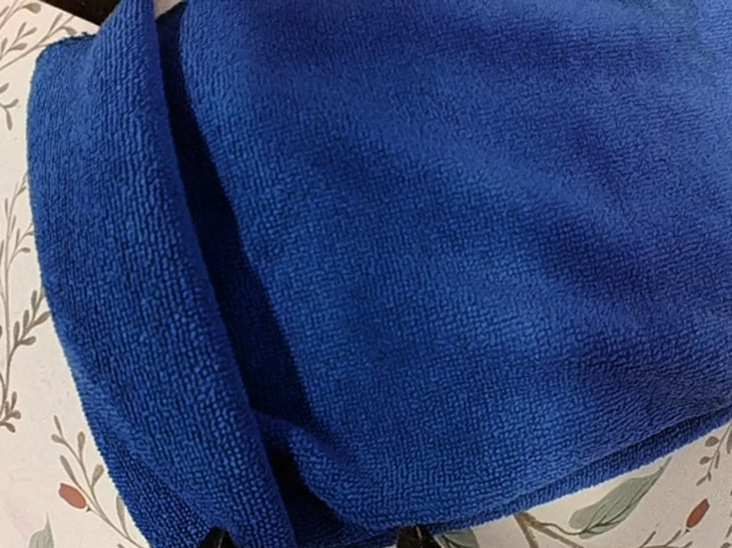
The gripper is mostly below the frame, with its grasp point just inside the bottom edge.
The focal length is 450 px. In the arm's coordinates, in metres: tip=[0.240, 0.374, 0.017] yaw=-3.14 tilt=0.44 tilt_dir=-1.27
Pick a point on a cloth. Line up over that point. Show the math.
Cloth: pixel (386, 258)
Where the gripper would land: (318, 541)
Error right in the picture: about 0.016 m
Error up in the picture: about 0.063 m
Picture right, in the arm's axes = (cos(yaw), sin(yaw)) = (cos(-3.14), sin(-3.14)) = (-1.000, -0.002)
Picture up, in the arm's axes = (-sin(yaw), cos(yaw)) = (0.002, -1.000)
Move = error right * picture right + error up * picture up = 0.016 * (-1.000, -0.002) + 0.063 * (0.002, -1.000) = (-0.016, -0.063) m
Goal = tip + move = (0.240, 0.374) + (-0.016, -0.063) = (0.224, 0.311) m
Distance to move = sqrt((-0.016)^2 + (-0.063)^2) = 0.065 m
Already lined up (within 0.02 m)? 0.065 >= 0.02, so no
